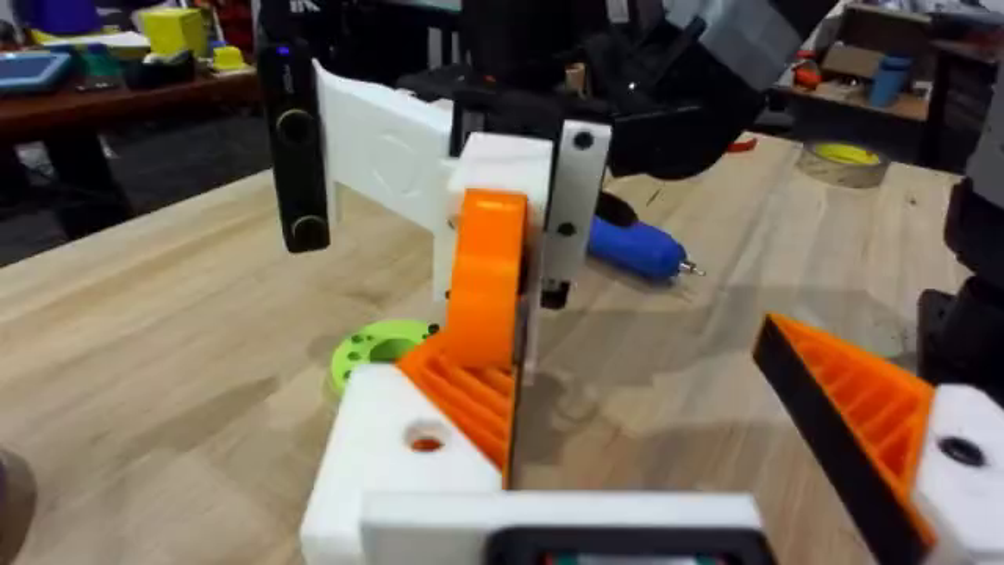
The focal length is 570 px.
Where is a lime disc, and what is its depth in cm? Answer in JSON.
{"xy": [369, 346], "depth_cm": 40.6}
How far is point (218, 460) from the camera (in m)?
0.343
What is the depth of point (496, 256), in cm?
16.3
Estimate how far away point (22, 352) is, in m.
0.415
